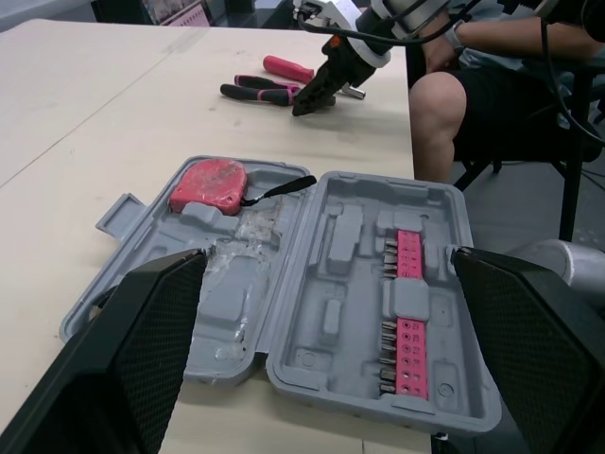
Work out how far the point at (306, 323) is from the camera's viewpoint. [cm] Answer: 23 cm.
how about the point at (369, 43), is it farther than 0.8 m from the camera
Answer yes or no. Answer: No.
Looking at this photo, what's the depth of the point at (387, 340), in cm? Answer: 22 cm.
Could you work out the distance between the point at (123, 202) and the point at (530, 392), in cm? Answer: 28 cm.
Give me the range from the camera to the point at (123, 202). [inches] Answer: 11 in.
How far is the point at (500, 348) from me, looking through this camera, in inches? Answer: 3 in.
